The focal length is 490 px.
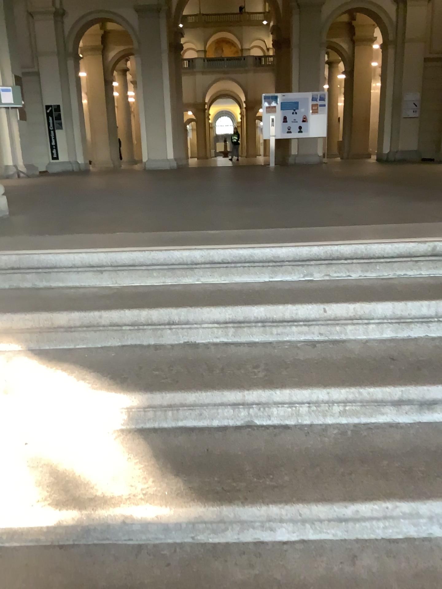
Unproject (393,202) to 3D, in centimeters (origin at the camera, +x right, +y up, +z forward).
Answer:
(110, 54, 311)

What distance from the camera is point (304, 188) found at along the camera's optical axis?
158 inches

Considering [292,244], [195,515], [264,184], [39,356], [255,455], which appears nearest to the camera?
[195,515]

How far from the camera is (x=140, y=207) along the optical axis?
3277mm

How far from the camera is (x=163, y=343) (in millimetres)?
1716

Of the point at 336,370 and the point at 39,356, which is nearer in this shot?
the point at 336,370

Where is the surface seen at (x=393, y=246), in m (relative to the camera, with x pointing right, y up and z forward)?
(0.69, 0.17, 1.94)

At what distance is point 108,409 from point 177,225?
4.02ft

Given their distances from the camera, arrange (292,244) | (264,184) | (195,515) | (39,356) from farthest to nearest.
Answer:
(264,184) > (292,244) > (39,356) > (195,515)

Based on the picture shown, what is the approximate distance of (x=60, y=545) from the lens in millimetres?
1240

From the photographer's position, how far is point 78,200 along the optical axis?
12.4 feet

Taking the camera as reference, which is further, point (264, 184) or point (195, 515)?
point (264, 184)

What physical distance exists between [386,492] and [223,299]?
0.83 metres

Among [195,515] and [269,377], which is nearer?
[195,515]

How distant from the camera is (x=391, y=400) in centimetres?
143

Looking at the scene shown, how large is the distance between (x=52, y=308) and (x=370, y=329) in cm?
112

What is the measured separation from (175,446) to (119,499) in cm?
23

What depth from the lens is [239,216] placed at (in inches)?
109

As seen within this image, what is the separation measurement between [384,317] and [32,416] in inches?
47.1

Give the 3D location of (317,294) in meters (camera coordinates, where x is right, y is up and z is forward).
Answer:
(0.35, -0.02, 1.76)

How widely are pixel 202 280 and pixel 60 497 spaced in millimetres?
950

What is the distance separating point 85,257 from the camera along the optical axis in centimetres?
194

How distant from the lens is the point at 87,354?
1.65 meters
